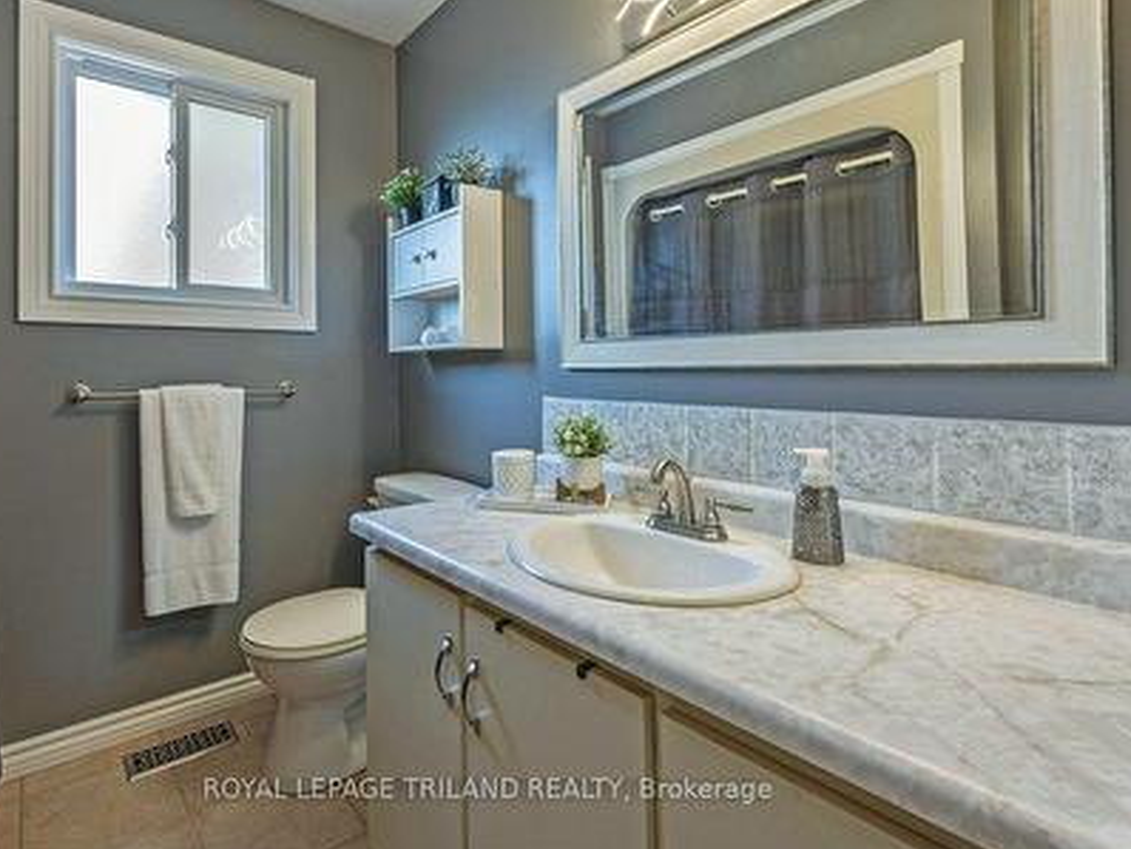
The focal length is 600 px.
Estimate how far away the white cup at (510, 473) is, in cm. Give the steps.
Edge pixels: (513, 448), (513, 498)
Physical span ≈ 11.5 cm
Apparent span = 498 - 448 = 50 px
Depth = focal length * physical span / apparent span = 600 * 11.5 / 50 = 138.0 cm
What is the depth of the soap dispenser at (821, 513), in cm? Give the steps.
Edge pixels: (818, 447), (818, 564)
Physical span ≈ 18.8 cm
Apparent span = 564 - 447 = 117 px
Depth = focal length * physical span / apparent span = 600 * 18.8 / 117 = 96.4 cm
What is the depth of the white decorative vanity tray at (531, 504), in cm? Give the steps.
Edge pixels: (473, 501), (603, 506)
Physical span ≈ 28.8 cm
Apparent span = sqrt((603 - 473)^2 + (506 - 501)^2) = 130 px
Depth = focal length * physical span / apparent span = 600 * 28.8 / 130 = 132.9 cm
